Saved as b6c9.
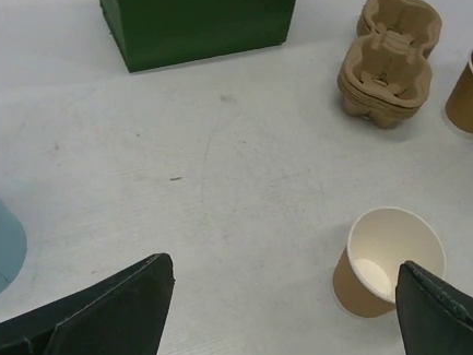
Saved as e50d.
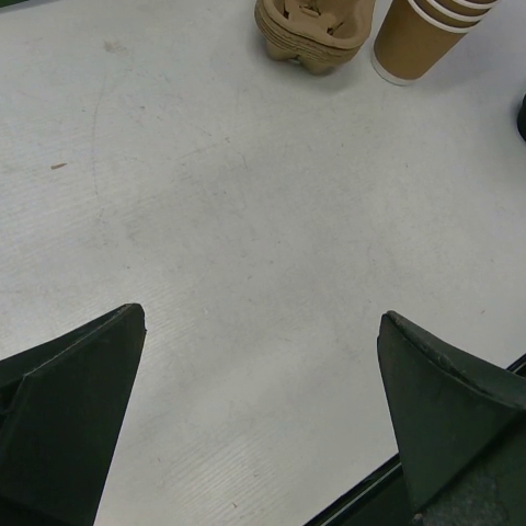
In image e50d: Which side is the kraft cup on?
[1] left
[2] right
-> [2]
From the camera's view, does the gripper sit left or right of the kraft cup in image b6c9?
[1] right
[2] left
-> [2]
